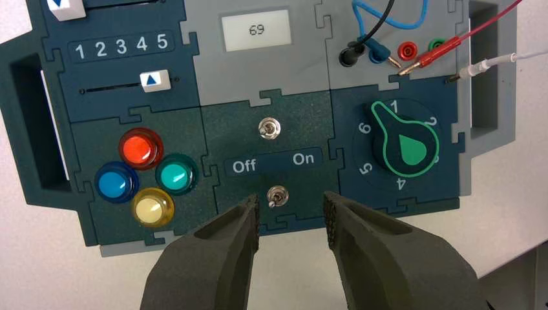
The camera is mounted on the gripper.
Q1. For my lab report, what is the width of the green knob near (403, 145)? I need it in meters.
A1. 0.049 meters, roughly.

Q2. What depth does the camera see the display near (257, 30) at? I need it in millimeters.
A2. Around 206 millimeters.

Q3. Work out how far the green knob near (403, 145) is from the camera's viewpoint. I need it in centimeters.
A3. It's about 20.3 centimeters away.

